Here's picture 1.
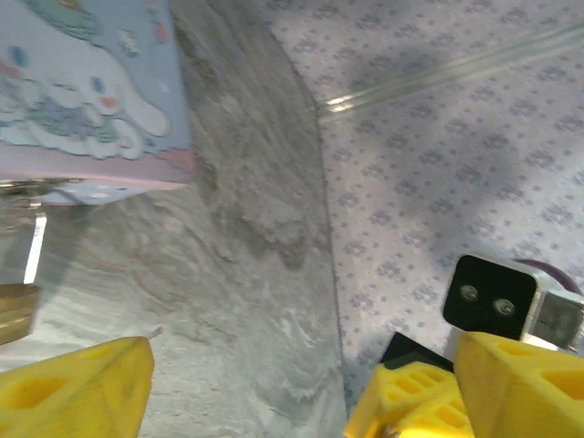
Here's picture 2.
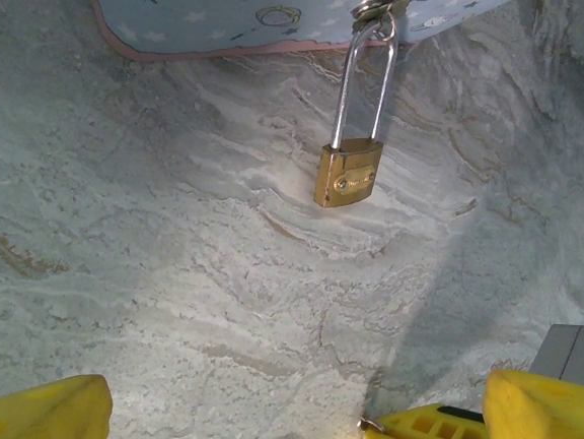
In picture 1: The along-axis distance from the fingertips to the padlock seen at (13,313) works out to 6.2 centimeters.
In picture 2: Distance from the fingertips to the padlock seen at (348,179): 10.1 centimeters.
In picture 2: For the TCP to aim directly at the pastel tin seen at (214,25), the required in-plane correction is 2.4 centimeters left and 8.0 centimeters up.
